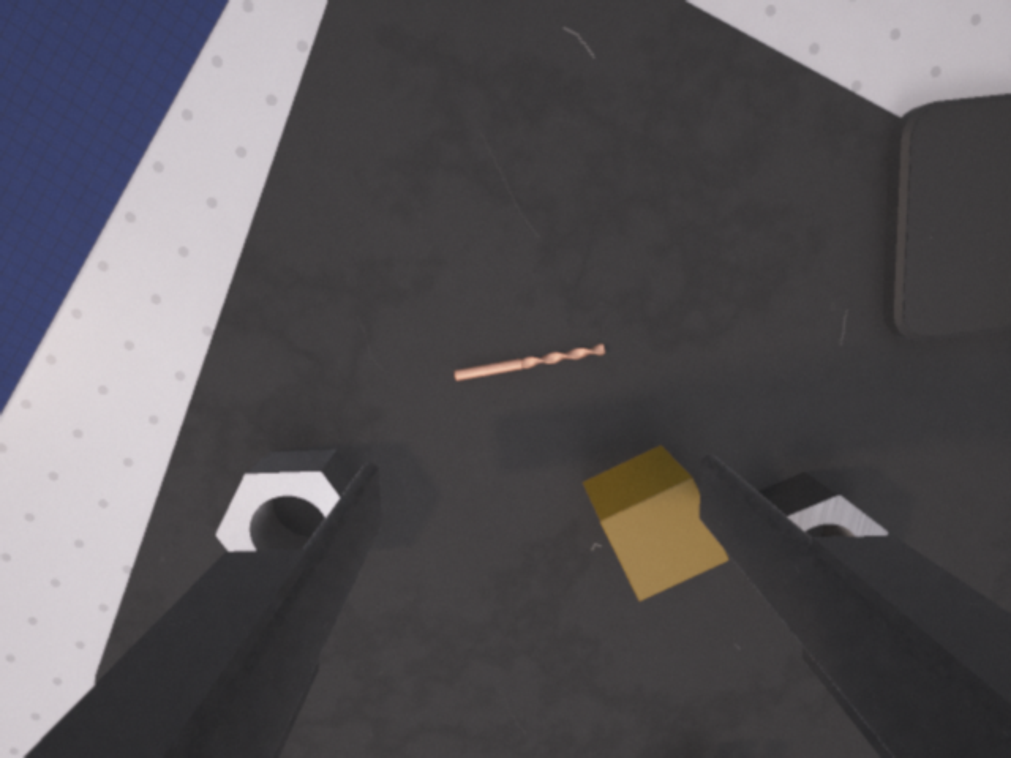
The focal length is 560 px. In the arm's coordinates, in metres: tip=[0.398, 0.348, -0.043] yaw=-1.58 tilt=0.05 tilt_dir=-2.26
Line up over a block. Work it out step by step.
Block: at (654, 521)
Spot straight below the gripper: (529, 451)
Gap right in the image ≈ 0.034 m
Gap up in the image ≈ -0.013 m
Image right, in the arm's axes = (cos(yaw), sin(yaw)) = (cos(-1.58), sin(-1.58)) = (-0.009, -1.000)
Image up, in the arm's axes = (-sin(yaw), cos(yaw)) = (1.000, -0.009)
Move = gap right × image right + gap up × image up = 0.034 × (-0.009, -1.000) + (-0.013) × (1.000, -0.009) = (-0.013, -0.034) m
Target = tip + move = (0.398, 0.348) + (-0.013, -0.034) = (0.385, 0.314) m
Distance to move = √((-0.013)² + (-0.034)²) = 0.036 m
Already lined up (within 0.02 m)? 0.036 ≥ 0.02, so no
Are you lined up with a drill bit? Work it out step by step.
Drill bit: at (523, 363)
Spot straight below the gripper: (529, 451)
Gap right in the image ≈ -0.002 m
Gap up in the image ≈ 0.031 m
Image right, in the arm's axes = (cos(yaw), sin(yaw)) = (cos(-1.58), sin(-1.58)) = (-0.009, -1.000)
Image up, in the arm's axes = (-sin(yaw), cos(yaw)) = (1.000, -0.009)
Move = gap right × image right + gap up × image up = -0.002 × (-0.009, -1.000) + 0.031 × (1.000, -0.009) = (0.031, 0.002) m
Target = tip + move = (0.398, 0.348) + (0.031, 0.002) = (0.429, 0.350) m
Distance to move = √(0.031² + 0.002²) = 0.031 m
Lined up (within 0.02 m)? 0.031 ≥ 0.02, so no
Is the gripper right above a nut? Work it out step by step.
Nut: at (281, 477)
Spot straight below the gripper: (529, 451)
Gap right in the image ≈ -0.077 m
Gap up in the image ≈ 0.001 m
Image right, in the arm's axes = (cos(yaw), sin(yaw)) = (cos(-1.58), sin(-1.58)) = (-0.009, -1.000)
Image up, in the arm's axes = (-sin(yaw), cos(yaw)) = (1.000, -0.009)
Move = gap right × image right + gap up × image up = -0.077 × (-0.009, -1.000) + 0.001 × (1.000, -0.009) = (0.002, 0.077) m
Target = tip + move = (0.398, 0.348) + (0.002, 0.077) = (0.400, 0.425) m
Distance to move = √(0.002² + 0.077²) = 0.077 m
Lined up (within 0.02 m)? 0.077 ≥ 0.02, so no
